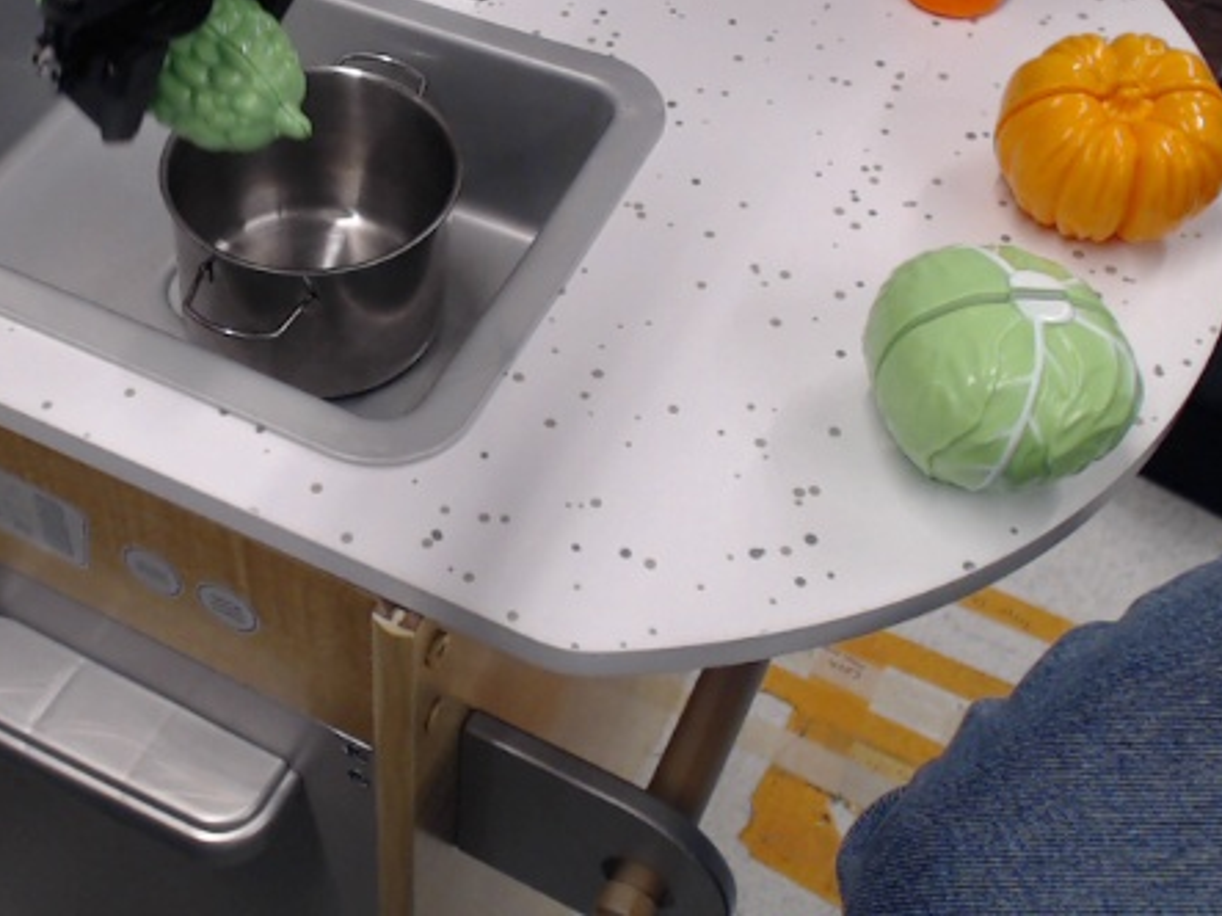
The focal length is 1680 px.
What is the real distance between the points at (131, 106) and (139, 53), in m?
0.025
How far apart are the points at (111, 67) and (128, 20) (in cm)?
1.2
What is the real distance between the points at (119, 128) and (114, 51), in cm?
3.7
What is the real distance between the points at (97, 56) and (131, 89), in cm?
1.4
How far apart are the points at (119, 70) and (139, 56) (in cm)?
0.6
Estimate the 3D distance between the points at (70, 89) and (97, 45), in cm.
4.5
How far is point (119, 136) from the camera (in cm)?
44.2
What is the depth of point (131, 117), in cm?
43.6
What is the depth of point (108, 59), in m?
0.406
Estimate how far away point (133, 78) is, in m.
0.414
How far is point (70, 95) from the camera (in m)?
0.450
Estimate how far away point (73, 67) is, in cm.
40.4
